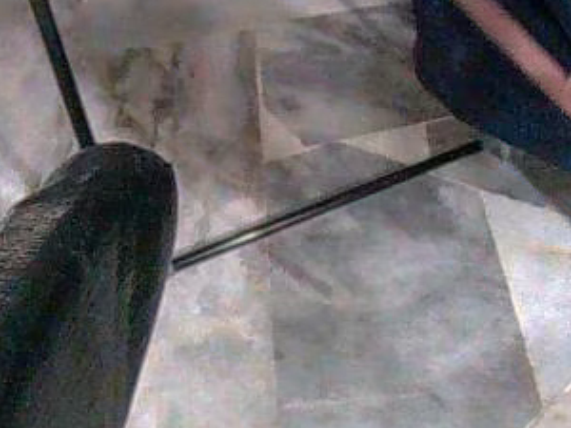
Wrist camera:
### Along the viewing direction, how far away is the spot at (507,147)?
around 105.3 cm

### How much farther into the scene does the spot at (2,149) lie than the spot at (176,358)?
around 16.9 cm

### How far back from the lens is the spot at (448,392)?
around 83.9 cm

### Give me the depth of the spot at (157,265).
around 9.6 cm

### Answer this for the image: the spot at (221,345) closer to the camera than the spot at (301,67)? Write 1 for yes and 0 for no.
1

